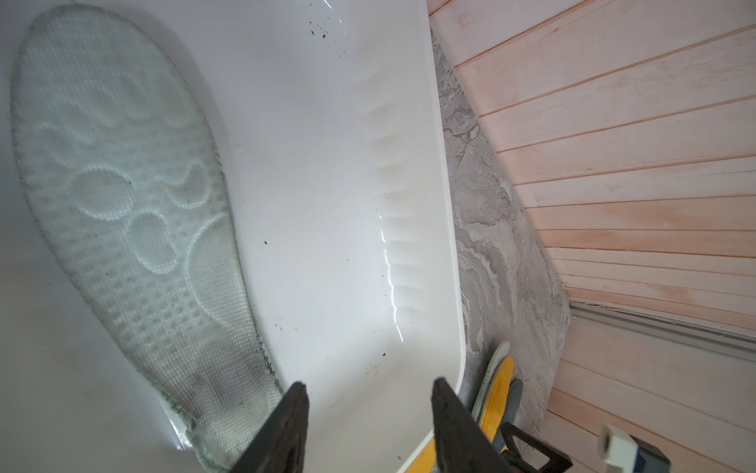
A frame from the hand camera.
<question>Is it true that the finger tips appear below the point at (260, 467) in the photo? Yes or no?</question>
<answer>no</answer>
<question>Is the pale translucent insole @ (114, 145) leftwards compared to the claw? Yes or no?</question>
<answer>yes</answer>
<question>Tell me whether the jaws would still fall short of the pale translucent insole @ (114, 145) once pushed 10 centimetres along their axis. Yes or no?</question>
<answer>no</answer>
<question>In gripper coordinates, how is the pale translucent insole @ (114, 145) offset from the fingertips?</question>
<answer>12.9 centimetres to the left, 6.9 centimetres up, 7.7 centimetres forward</answer>
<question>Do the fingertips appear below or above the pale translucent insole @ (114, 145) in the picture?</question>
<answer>below</answer>
